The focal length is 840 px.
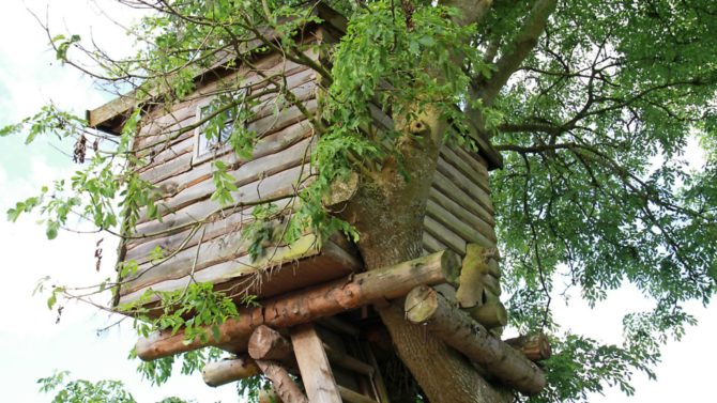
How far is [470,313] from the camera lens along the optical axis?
22.5 ft

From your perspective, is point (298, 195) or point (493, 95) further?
point (493, 95)

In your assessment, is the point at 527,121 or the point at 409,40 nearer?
the point at 409,40

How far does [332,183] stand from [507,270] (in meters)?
7.46

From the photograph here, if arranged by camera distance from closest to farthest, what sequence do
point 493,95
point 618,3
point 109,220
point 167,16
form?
point 109,220 < point 167,16 < point 493,95 < point 618,3

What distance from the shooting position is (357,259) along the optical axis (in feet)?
20.9

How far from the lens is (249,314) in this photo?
686cm

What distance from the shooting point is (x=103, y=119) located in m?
8.27

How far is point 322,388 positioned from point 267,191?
5.26 ft

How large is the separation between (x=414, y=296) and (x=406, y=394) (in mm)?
2049

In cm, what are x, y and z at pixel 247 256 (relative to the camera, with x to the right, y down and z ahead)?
(-86, 42, 649)

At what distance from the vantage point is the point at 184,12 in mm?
7176

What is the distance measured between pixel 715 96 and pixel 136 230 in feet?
32.2

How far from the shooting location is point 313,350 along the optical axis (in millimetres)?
6695

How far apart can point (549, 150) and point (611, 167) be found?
851 millimetres

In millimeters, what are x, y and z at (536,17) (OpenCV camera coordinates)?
(2051, -2119, 9625)

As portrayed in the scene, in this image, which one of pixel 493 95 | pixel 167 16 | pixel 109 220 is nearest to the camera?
pixel 109 220

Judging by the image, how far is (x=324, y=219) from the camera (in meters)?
5.88

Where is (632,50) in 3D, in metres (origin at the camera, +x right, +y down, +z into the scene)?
(3.65, -2.01, 11.12)

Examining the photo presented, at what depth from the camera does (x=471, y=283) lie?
275 inches

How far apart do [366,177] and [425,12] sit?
4.35ft

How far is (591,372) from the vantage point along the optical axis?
9547 millimetres
